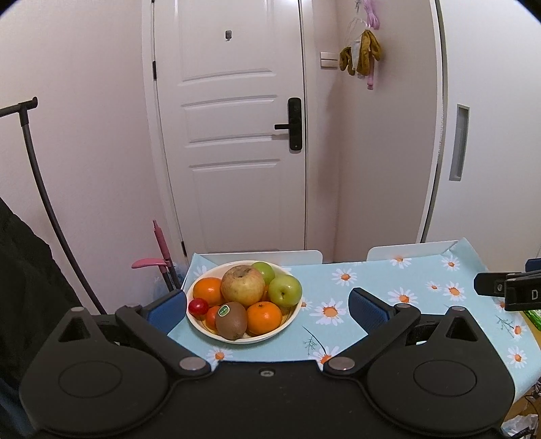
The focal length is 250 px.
Along the camera axes (x right, y down, z forward), how far is the kiwi from the camera in each direction? Give signed values in cm.
(-4.9, 11.8, 33.7)
